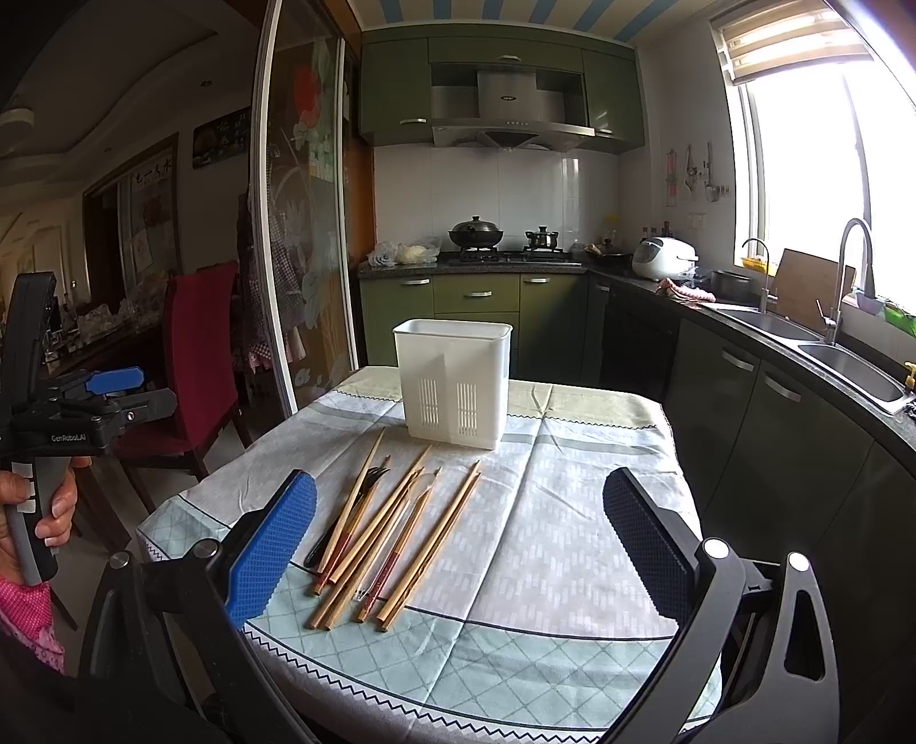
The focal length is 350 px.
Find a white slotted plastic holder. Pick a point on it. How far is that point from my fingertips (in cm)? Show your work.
Where the fingertips would meet: at (457, 475), depth: about 12.9 cm
White slotted plastic holder: at (453, 365), depth: about 42.7 cm
Forward = object depth - fingertip depth = 42.7 - 12.9 = 29.8 cm
Right of the fingertips: about -0.3 cm
Down from the fingertips: about -5.2 cm
Straight-line distance = sqrt(forward^2 + right^2 + down^2) = sqrt(29.8^2 + (-0.3)^2 + (-5.2)^2) = 30.3 cm
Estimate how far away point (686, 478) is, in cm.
97.7
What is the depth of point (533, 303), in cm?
188.2
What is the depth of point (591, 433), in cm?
48.5
